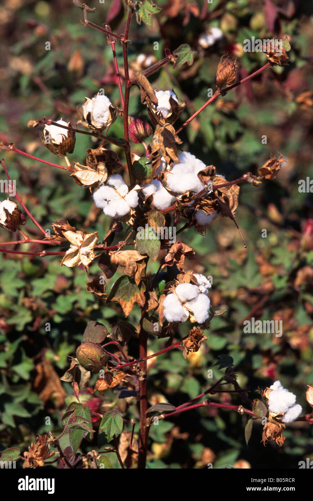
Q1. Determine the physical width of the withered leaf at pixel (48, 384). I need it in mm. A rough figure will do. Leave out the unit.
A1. 50

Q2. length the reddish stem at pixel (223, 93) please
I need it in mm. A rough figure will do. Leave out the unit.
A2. 147

